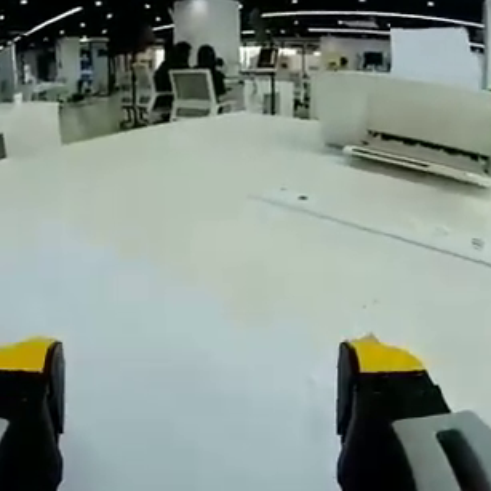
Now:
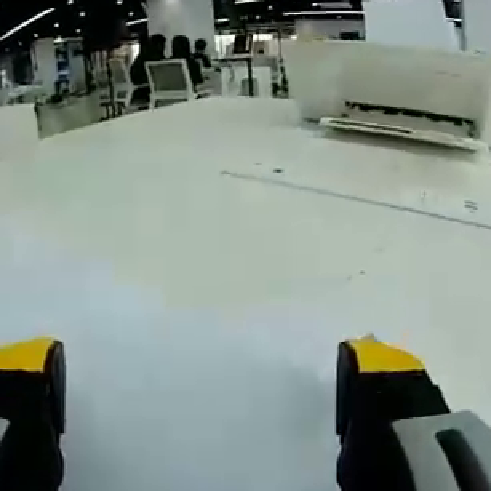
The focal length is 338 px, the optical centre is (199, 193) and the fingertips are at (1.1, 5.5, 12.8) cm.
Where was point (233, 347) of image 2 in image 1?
[245, 365]
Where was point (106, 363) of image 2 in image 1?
[111, 370]
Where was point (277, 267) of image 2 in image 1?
[292, 293]
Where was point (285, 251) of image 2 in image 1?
[300, 279]
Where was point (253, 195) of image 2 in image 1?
[272, 220]
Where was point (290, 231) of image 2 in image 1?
[306, 259]
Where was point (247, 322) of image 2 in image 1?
[259, 342]
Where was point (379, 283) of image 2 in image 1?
[388, 313]
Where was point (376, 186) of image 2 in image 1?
[391, 218]
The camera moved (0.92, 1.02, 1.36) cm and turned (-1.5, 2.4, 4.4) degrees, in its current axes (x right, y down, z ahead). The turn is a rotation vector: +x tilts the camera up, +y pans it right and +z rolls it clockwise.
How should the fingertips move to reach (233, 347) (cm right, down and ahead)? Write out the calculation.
Same point in image 1: (245, 365)
Lens distortion: too large to triangulate
Estimated depth: about 14.1 cm
Right of the camera: about 1.5 cm
Down from the camera: about 7.0 cm
Offset = (right, down, depth) - fingertips = (1.5, 7.0, 14.1) - (1.1, 5.5, 12.8) = (0.4, 1.5, 1.3) cm
Between the fingers? maybe
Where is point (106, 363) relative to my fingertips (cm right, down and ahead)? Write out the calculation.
Same point in image 1: (111, 370)
Lens distortion: too large to triangulate
Estimated depth: about 13.4 cm
Right of the camera: about -4.2 cm
Down from the camera: about 7.7 cm
Offset = (right, down, depth) - fingertips = (-4.2, 7.7, 13.4) - (1.1, 5.5, 12.8) = (-5.3, 2.2, 0.6) cm
Between the fingers? no
